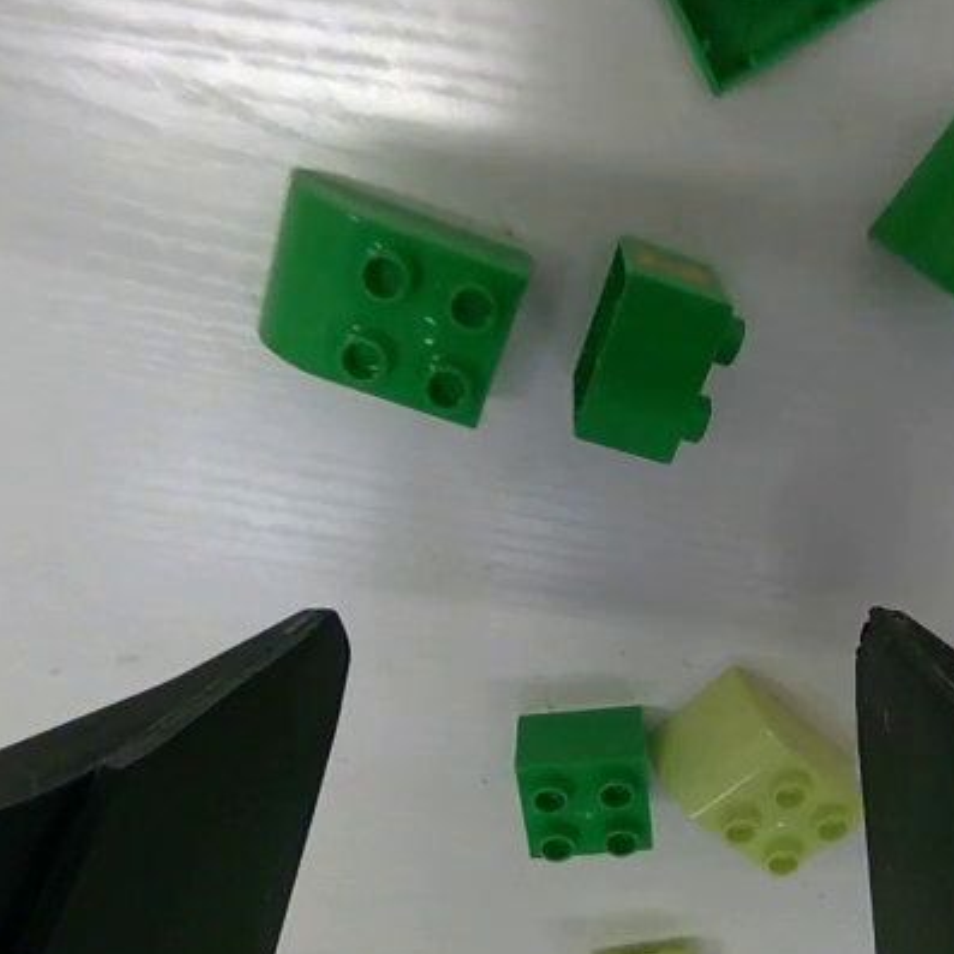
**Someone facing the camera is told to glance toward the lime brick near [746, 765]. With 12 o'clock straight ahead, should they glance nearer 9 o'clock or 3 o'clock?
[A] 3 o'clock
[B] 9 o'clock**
B

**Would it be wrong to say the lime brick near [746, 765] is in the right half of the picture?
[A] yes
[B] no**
B

